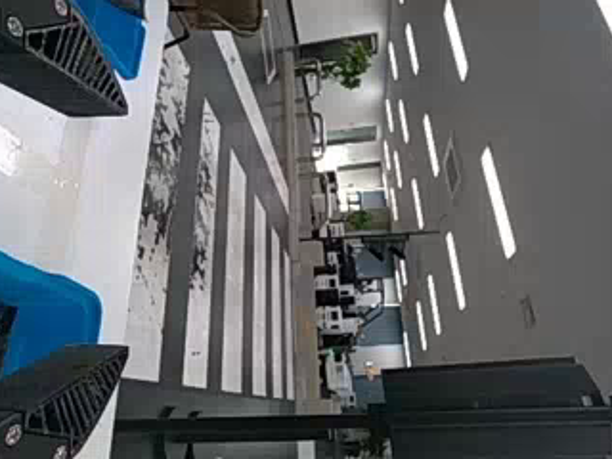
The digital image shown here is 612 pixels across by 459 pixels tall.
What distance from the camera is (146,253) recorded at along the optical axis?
217.1 cm

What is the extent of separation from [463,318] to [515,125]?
11.011ft

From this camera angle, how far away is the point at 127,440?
1.861 meters

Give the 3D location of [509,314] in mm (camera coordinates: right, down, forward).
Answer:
(2178, 917, 4608)

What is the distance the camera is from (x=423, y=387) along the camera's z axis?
154.0cm

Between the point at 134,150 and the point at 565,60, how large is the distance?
3385 millimetres

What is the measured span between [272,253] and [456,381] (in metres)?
4.101

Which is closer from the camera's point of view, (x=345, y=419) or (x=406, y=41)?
(x=345, y=419)

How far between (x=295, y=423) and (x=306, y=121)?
7.313 meters

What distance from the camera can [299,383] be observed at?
653.7 cm

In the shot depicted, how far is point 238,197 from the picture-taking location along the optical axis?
4.051 m

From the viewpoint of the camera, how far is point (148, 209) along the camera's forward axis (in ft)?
7.322

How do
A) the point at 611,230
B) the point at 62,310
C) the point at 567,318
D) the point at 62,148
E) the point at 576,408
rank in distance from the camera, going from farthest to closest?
1. the point at 567,318
2. the point at 611,230
3. the point at 576,408
4. the point at 62,148
5. the point at 62,310

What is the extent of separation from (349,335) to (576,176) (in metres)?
7.046

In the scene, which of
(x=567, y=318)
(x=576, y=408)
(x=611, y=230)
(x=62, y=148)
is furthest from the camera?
(x=567, y=318)

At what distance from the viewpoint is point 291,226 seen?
7.083m

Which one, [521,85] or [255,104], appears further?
[255,104]

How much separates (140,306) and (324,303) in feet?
24.607

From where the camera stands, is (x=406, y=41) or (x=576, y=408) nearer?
(x=576, y=408)

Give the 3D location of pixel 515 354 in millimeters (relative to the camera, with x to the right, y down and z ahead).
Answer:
(2177, 1311, 4478)

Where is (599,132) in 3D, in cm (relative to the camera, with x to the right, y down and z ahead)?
(185.9, -61.6, 275.1)

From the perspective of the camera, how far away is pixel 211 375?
2935 millimetres

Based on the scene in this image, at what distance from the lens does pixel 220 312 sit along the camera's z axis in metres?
3.273
